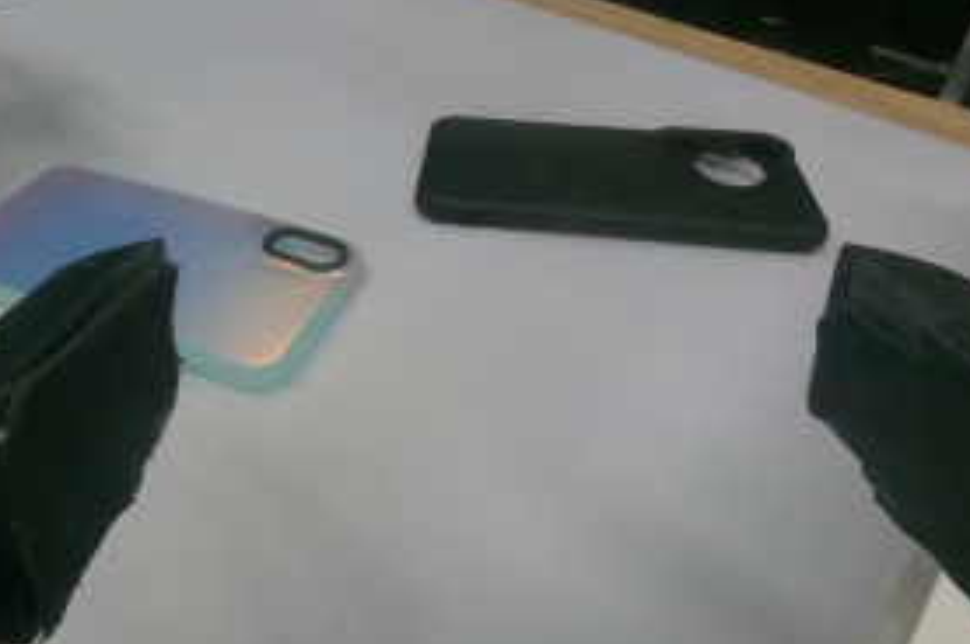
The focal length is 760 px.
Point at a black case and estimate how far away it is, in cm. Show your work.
Position in the image: (621, 180)
Edges: (424, 164), (811, 195)
Size in pixels = √((811 - 424)² + (195 - 164)²) = 388 px
Actual size ≈ 16.0 cm
Distance = focal length × actual size / size in pixels = 760 × 16.0 / 388 = 31.3 cm
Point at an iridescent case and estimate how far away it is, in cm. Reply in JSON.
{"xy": [222, 281], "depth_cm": 27.4}
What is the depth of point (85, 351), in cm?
7.1
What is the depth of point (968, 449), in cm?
6.8
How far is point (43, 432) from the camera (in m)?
0.065
